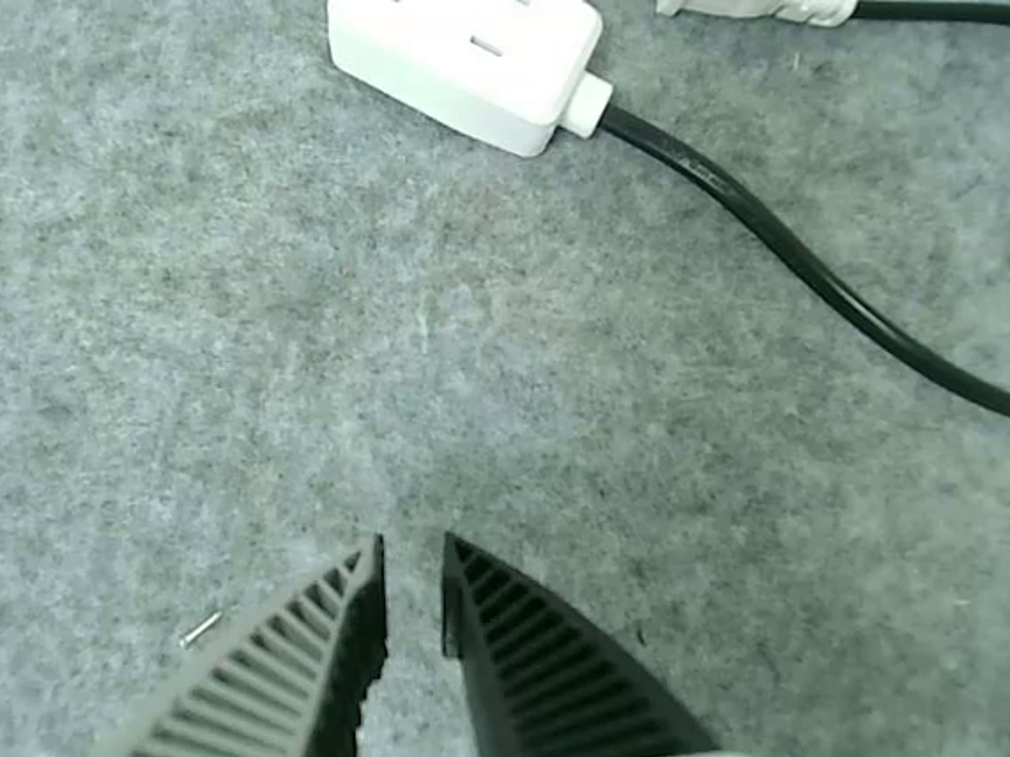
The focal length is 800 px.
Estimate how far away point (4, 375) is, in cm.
14.7
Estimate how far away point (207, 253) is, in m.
0.149
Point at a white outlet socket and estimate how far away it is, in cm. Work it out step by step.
Location: (466, 53)
Opposite edges: (356, 78), (582, 78)
Size in pixels = 582 − 356 = 226 px
Real size ≈ 4.1 cm
Distance from the camera = focal length × real size ÷ size in pixels = 800 × 4.1 ÷ 226 = 14.5 cm
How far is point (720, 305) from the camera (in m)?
0.147
